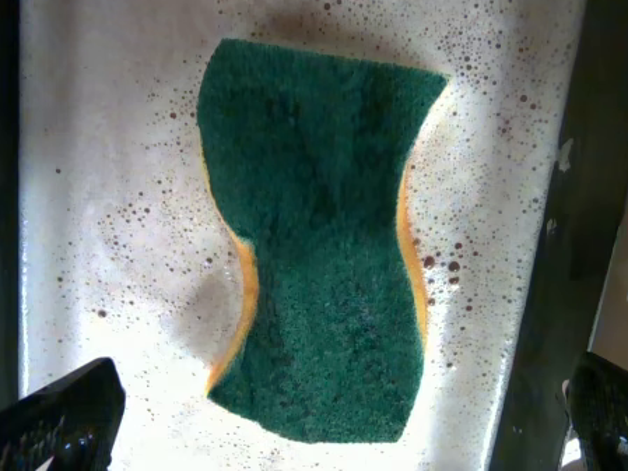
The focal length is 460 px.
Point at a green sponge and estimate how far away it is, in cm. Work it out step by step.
Position in the image: (318, 248)
Edges: (295, 440), (324, 55)
Size in pixels = sqrt((324 - 295)**2 + (440 - 55)**2) = 386 px
Real size ~ 11.1 cm
Distance from the camera = focal length * real size / size in pixels = 460 * 11.1 / 386 = 13.2 cm
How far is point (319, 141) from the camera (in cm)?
11.9
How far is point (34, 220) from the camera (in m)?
0.152
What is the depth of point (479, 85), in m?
0.145
